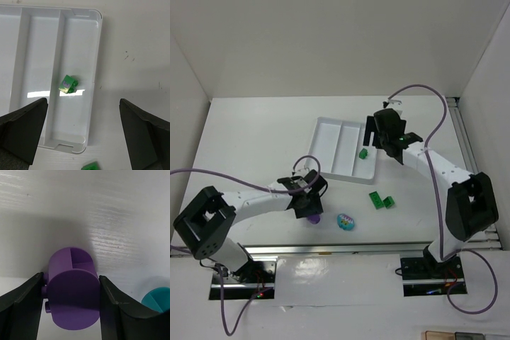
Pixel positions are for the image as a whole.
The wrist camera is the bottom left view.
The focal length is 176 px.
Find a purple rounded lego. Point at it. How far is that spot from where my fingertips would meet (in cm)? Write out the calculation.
Where the fingertips would meet: at (69, 279), depth: about 14.9 cm
Purple rounded lego: at (73, 291), depth: about 11.9 cm
Ahead = object depth - fingertip depth = 11.9 - 14.9 = -3.0 cm
Right of the fingertips: about 0.3 cm
Down from the fingertips: about 0.5 cm
Distance = sqrt(ahead^2 + right^2 + down^2) = sqrt((-3.0)^2 + 0.3^2 + 0.5^2) = 3.1 cm
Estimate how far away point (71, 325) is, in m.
0.135
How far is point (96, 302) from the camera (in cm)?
8.8
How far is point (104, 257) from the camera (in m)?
0.150
